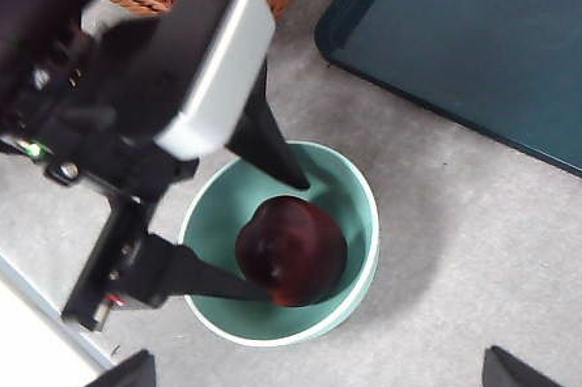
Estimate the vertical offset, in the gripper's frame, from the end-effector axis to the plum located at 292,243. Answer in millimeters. down by 48
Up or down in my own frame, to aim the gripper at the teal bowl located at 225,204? down
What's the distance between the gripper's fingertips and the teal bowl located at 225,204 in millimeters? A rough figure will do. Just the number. 240
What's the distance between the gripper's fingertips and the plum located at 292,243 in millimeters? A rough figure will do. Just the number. 186
